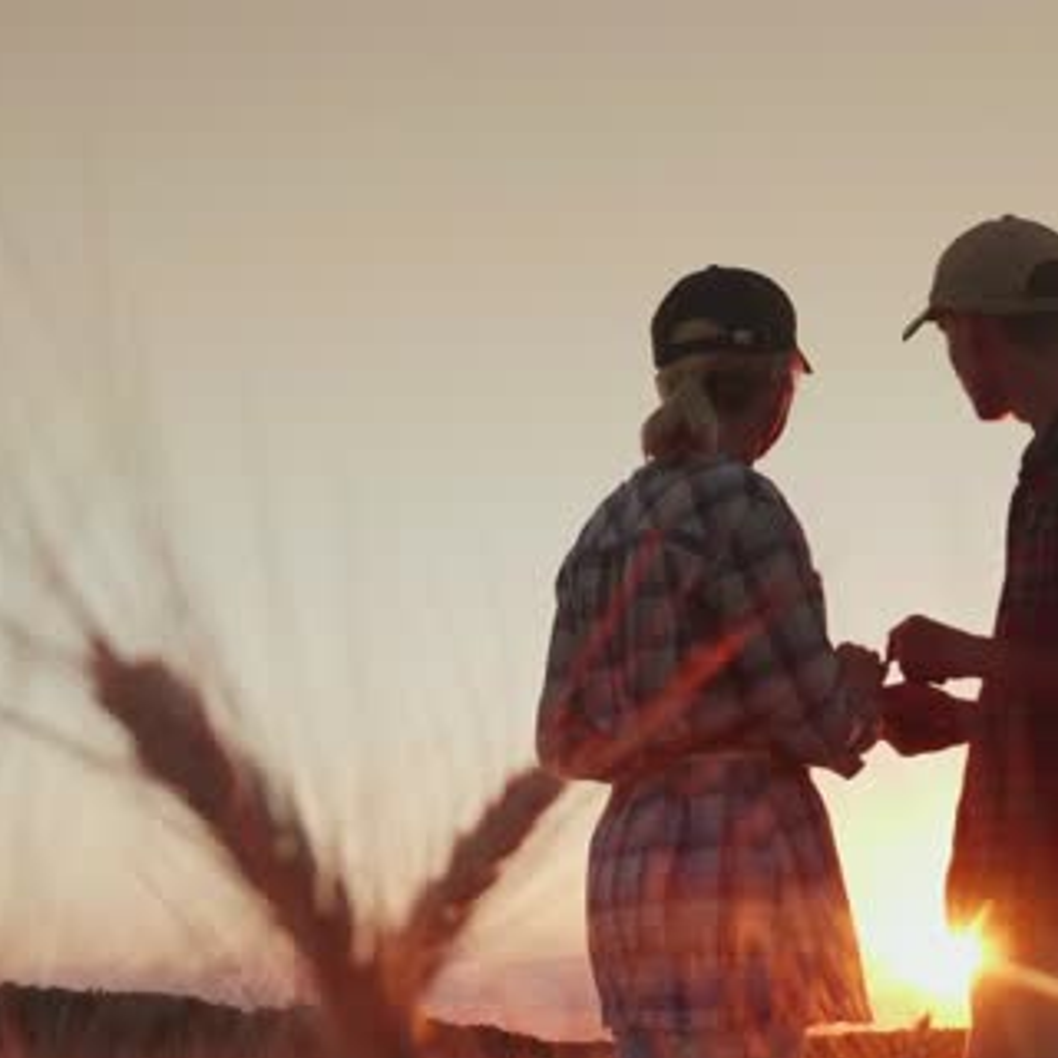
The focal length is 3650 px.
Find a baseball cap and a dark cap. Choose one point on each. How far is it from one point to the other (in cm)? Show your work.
Baseball cap: at (1003, 272), depth ≈ 481.8 cm
Dark cap: at (725, 315), depth ≈ 456.7 cm
Offset across the image ≈ 39.7 cm
Depth offset = 481.8 - 456.7 = 25.1 cm
Distance = sqrt(offset across the image^2 + depth offset^2) = sqrt(39.7^2 + 25.1^2) = 47.0 cm
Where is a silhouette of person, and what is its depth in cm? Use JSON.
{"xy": [709, 732], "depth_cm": 449.1}
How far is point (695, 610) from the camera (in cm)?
448.9
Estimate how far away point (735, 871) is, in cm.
449.1
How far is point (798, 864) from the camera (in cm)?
452.4
